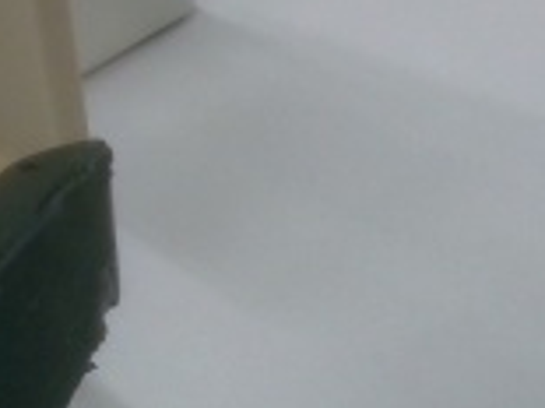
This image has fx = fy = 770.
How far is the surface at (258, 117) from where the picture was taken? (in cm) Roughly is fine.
about 38 cm
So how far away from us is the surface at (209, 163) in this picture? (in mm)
about 359 mm
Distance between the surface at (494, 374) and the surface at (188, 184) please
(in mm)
about 162 mm
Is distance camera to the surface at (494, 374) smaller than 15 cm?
no
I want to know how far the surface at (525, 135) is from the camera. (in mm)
about 330 mm
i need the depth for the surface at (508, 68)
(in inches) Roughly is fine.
about 14 in
